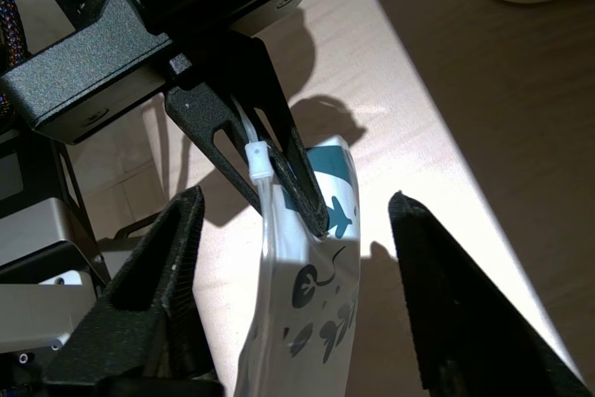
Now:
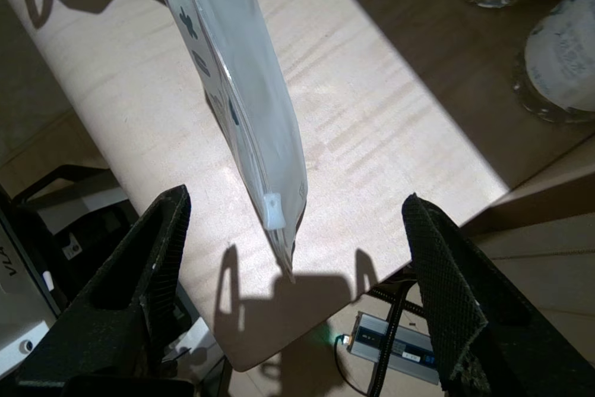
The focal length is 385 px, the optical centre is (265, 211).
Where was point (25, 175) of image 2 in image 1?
[134, 198]
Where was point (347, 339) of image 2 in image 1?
out of view
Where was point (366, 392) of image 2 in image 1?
out of view
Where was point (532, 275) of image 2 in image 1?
out of view
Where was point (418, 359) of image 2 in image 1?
out of view
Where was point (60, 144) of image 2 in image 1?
hidden
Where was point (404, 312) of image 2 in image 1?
out of view
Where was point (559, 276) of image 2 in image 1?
out of view
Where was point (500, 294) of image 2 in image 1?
on the gripper
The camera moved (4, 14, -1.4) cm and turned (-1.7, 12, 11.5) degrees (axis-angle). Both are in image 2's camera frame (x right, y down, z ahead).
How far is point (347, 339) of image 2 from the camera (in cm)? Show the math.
Same point in image 1: out of view, so can't triangulate
Depth: about 94.7 cm
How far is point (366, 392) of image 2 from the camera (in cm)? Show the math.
Same point in image 1: out of view, so can't triangulate
Depth: about 93.7 cm
